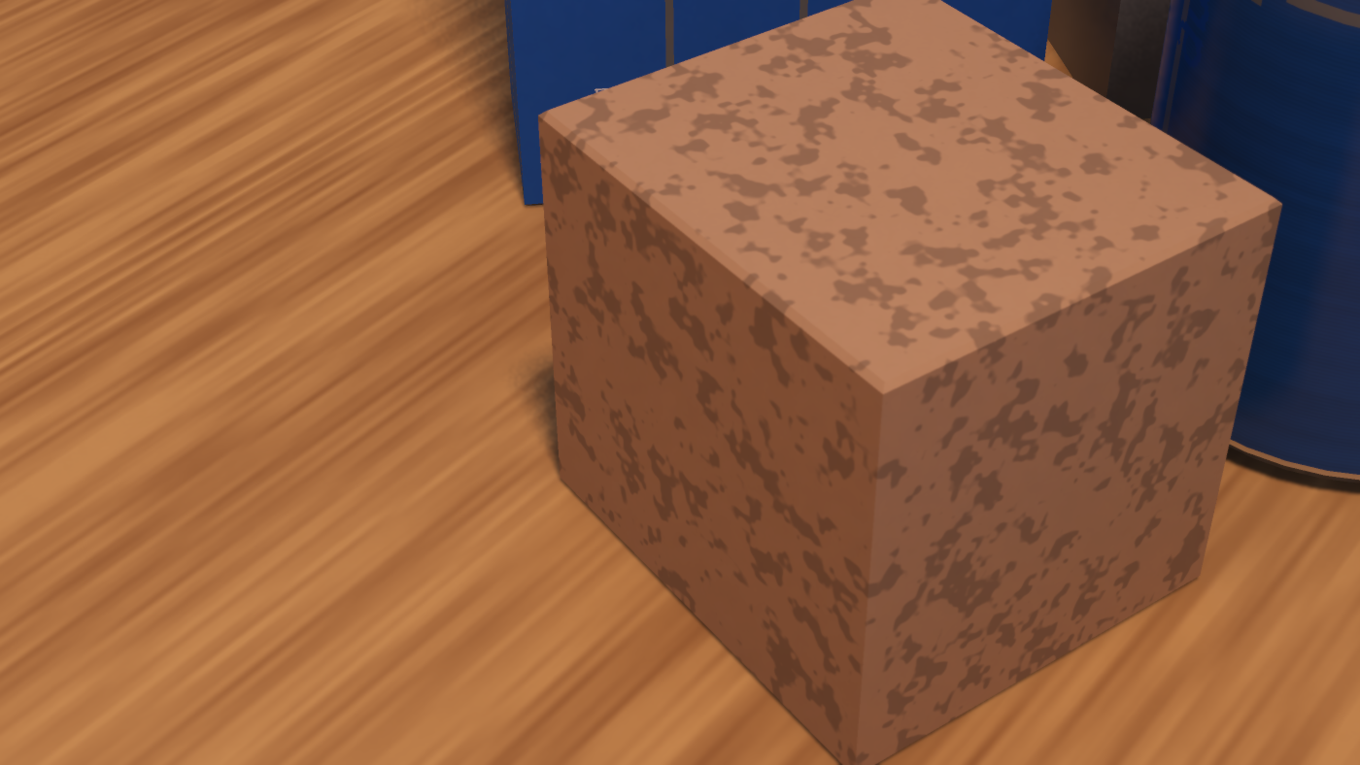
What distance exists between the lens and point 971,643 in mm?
243

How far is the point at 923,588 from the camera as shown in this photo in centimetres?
23.0

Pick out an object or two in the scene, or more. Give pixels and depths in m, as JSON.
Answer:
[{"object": "box", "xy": [895, 354], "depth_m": 0.209}]

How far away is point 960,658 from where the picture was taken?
24.4 centimetres

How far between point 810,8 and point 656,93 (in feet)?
0.269

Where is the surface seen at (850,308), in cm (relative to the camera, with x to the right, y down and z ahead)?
(1.9, -0.8, 21.5)

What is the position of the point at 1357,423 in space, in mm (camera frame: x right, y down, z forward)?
(94, 6, 275)

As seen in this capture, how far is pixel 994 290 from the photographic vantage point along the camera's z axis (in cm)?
21.8

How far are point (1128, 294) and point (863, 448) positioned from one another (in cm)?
3.7

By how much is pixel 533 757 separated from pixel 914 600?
5.3 centimetres

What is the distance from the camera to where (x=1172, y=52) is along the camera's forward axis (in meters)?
0.274

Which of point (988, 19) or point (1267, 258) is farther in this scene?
point (988, 19)

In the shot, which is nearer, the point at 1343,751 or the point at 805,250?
the point at 805,250

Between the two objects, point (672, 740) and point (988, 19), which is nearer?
point (672, 740)

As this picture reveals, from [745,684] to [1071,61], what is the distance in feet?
0.554

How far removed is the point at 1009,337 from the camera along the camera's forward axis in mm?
213

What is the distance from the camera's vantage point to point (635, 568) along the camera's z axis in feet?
0.897

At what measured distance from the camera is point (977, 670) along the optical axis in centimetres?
24.8
